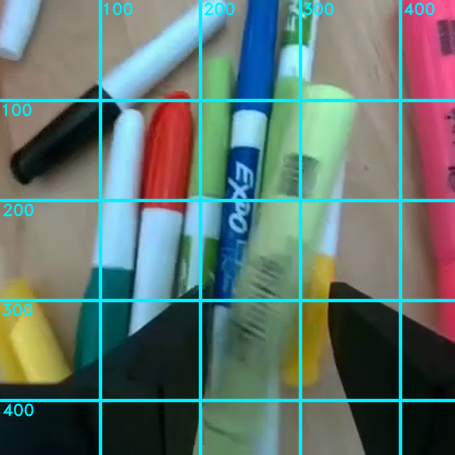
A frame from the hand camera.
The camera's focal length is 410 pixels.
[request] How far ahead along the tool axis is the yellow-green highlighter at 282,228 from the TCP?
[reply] 0.3 inches
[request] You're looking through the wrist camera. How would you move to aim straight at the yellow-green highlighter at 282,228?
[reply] 0.2 inches right, 0.7 inches up
